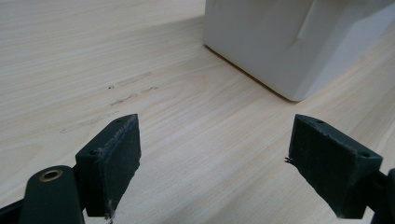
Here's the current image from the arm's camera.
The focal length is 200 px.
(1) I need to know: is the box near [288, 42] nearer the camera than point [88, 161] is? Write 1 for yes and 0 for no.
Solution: 0
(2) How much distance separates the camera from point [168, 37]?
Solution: approximately 0.295 m
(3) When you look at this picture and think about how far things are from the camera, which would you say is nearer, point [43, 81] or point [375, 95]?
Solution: point [43, 81]
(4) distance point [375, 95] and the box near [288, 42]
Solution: approximately 0.152 m
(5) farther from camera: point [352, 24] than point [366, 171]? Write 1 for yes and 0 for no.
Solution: 1
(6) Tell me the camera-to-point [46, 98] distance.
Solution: approximately 0.196 m
